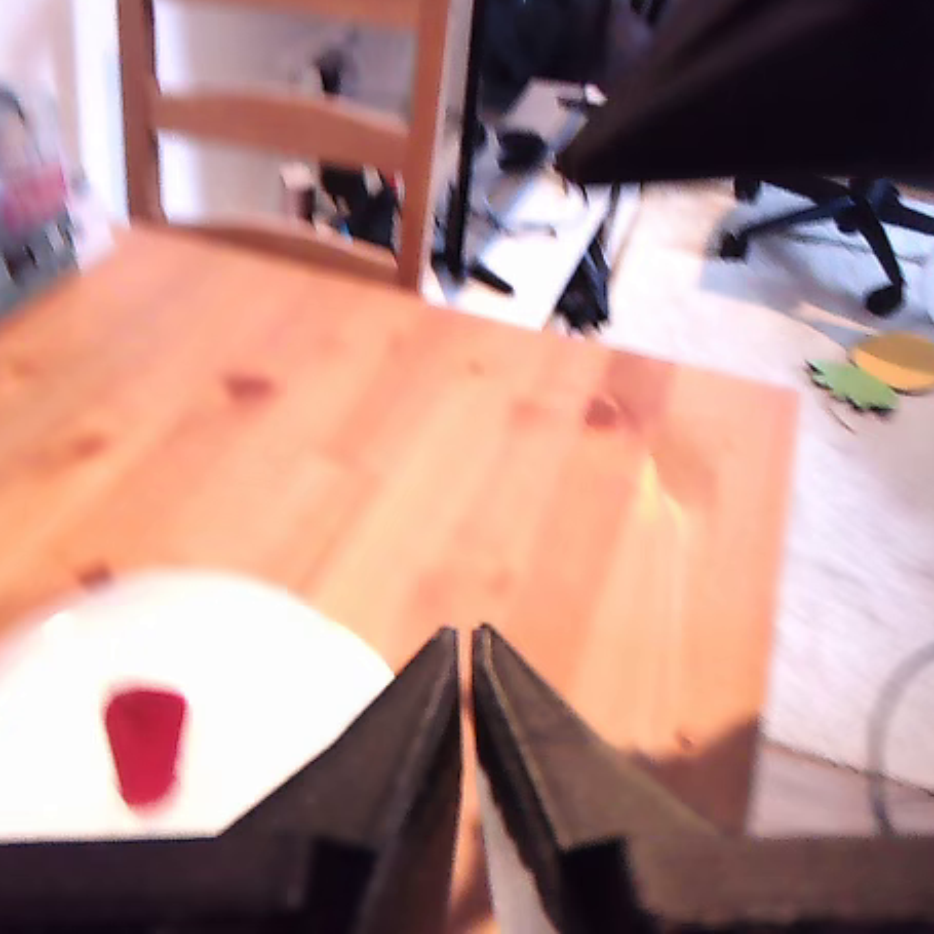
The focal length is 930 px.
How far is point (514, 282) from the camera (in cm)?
140.3
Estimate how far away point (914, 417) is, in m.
1.917
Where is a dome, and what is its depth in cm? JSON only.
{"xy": [152, 770], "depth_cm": 30.0}
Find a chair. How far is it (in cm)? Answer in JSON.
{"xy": [286, 103], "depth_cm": 82.3}
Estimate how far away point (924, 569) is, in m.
1.577
